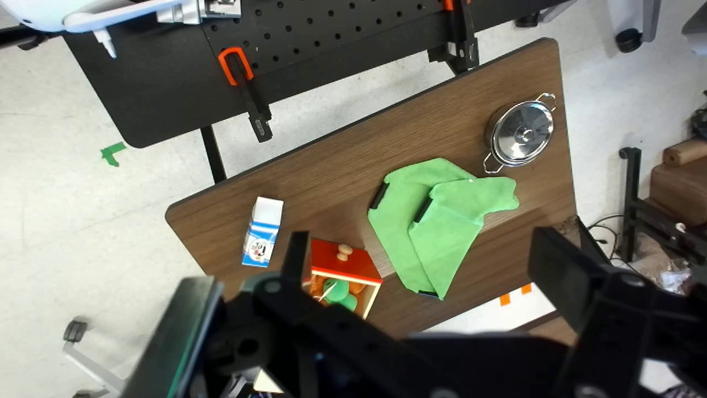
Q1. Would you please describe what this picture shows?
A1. The picture shows a wooden tabletop seen from above, holding a silver pot with a lid, a green cloth, a small blue and white carton and an open box with a red front, with a black perforated bench beside it and dark gripper parts in the foreground.

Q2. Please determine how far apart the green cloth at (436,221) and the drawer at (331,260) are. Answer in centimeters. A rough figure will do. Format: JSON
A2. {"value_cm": 19}

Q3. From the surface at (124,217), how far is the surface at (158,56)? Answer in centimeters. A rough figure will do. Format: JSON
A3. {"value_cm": 106}

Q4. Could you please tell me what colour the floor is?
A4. The floor is white.

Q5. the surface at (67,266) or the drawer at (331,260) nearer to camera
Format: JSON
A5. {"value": "drawer at (331,260)"}

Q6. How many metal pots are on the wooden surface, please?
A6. There is one metal pot on the wooden surface.

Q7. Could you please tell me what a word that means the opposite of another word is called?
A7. An antonym.

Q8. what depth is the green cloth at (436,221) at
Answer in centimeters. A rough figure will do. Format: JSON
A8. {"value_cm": 68}

